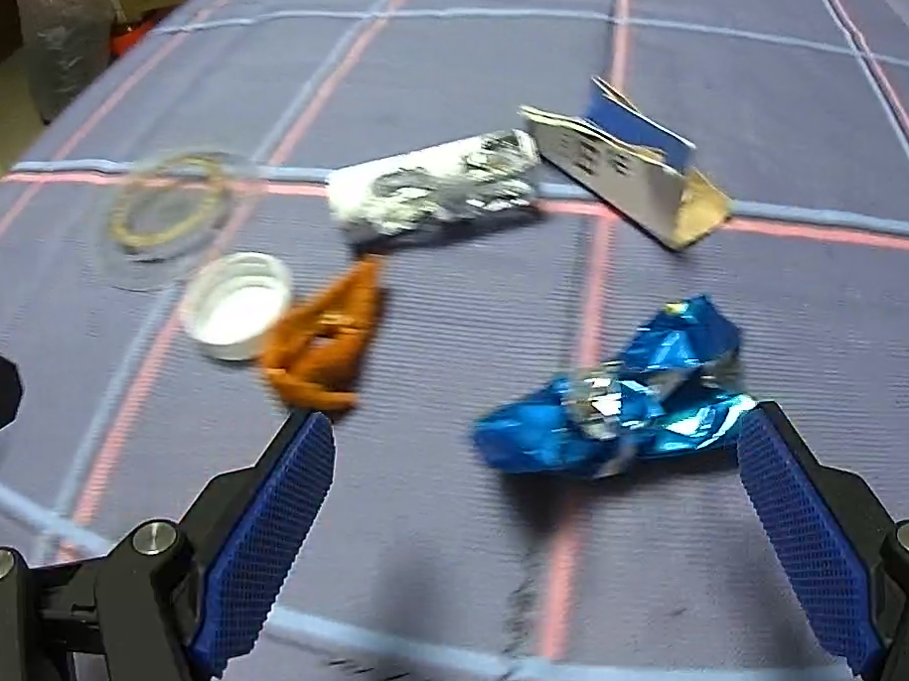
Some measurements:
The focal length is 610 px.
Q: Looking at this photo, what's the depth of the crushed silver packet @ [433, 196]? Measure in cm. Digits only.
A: 21.1
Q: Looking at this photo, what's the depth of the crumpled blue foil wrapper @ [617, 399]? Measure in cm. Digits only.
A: 14.6
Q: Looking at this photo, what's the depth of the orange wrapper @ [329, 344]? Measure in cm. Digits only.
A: 18.1
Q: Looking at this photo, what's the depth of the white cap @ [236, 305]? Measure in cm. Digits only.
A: 19.5
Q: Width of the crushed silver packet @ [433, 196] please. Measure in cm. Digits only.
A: 2.9
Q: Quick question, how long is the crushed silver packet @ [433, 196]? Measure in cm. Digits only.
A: 7.6
